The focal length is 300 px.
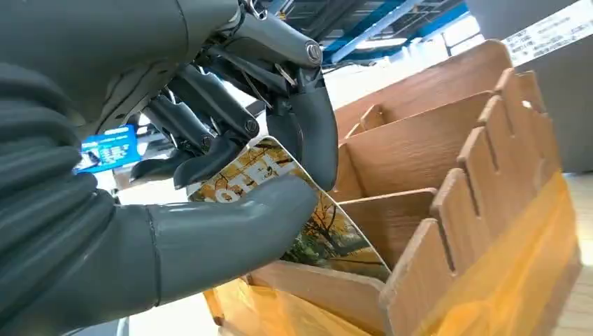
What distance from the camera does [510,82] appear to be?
0.135 metres

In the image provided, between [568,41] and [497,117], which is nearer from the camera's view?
[497,117]

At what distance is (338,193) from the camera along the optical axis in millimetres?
212

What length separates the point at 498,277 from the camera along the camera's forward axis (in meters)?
0.115

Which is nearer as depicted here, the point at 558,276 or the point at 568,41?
the point at 558,276

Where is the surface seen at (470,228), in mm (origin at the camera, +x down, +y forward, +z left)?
(20, 108, -60)

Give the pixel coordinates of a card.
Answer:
(334, 234)

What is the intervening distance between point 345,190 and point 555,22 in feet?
0.722

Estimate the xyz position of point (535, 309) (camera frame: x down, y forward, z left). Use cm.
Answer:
(5.9, 13.0, -10.1)

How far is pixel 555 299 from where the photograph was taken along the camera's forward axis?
0.464ft

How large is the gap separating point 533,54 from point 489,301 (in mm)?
251

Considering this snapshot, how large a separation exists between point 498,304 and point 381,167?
0.357 feet

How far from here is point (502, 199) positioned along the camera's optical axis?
12.2 cm

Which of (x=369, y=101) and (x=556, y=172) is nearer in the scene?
(x=556, y=172)

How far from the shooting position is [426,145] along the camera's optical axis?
0.579ft

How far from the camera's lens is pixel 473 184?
110mm

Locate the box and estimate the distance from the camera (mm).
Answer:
[455,176], 107 mm

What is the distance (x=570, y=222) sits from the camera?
0.162 meters

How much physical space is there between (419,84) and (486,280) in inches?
5.88
